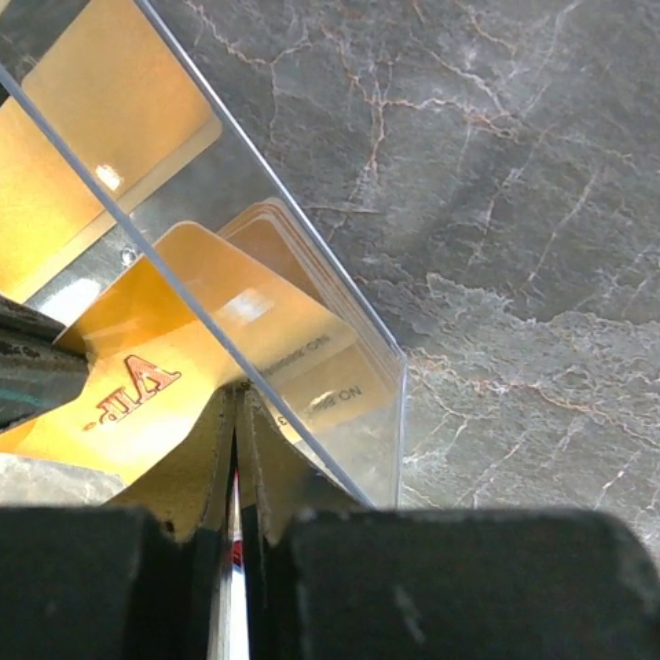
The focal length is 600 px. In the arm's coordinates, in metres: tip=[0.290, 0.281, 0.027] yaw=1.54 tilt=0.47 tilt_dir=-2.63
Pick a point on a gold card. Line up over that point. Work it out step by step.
Gold card: at (161, 365)
Going straight down, the gripper lands at: (255, 361)
Gap right in the image ~ -0.015 m
Gap up in the image ~ 0.014 m
Image right, in the arm's axes = (cos(yaw), sin(yaw)) = (cos(1.54), sin(1.54)) = (0.031, 1.000)
Image up, in the arm's axes = (-sin(yaw), cos(yaw)) = (-1.000, 0.031)
Move = gap right * image right + gap up * image up = -0.015 * (0.031, 1.000) + 0.014 * (-1.000, 0.031) = (-0.014, -0.015) m
Target = tip + move = (0.290, 0.281) + (-0.014, -0.015) = (0.276, 0.266) m
Length of the move = sqrt((-0.014)**2 + (-0.015)**2) = 0.021 m
Lined up before the move (within 0.02 m)? 0.021 >= 0.02, so no
